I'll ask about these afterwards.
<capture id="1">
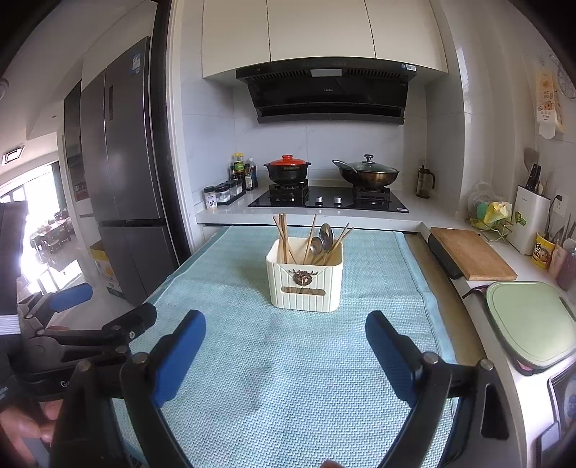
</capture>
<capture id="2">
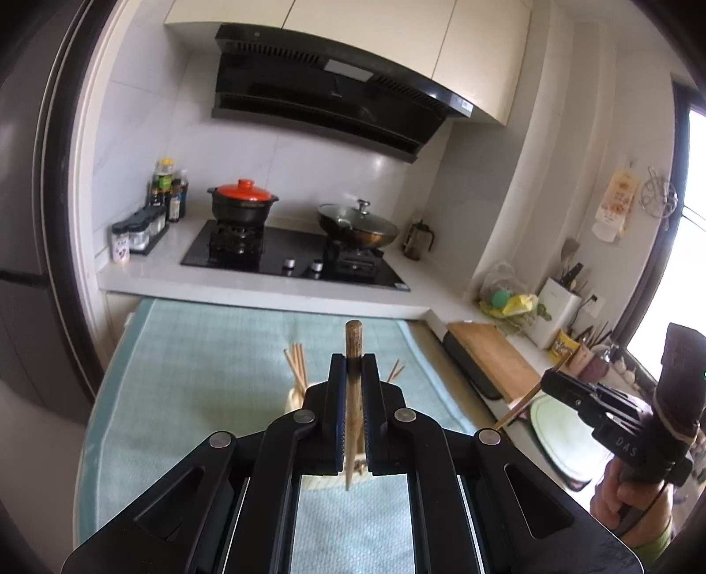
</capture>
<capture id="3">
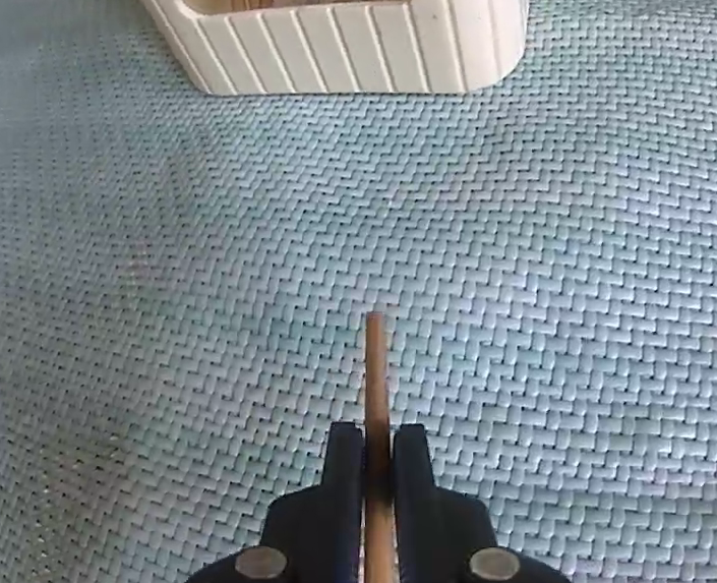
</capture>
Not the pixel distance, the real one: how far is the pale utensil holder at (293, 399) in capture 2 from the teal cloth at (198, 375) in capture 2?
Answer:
9.7 inches.
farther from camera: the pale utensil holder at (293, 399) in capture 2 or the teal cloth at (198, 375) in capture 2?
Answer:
The teal cloth.
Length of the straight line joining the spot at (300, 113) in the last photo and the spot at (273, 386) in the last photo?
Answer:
4.9 inches.
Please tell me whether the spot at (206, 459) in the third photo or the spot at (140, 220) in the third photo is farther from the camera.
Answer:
The spot at (140, 220) in the third photo.
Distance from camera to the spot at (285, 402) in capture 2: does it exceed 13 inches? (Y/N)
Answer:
Y.
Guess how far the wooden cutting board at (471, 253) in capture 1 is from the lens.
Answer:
19.5 inches.
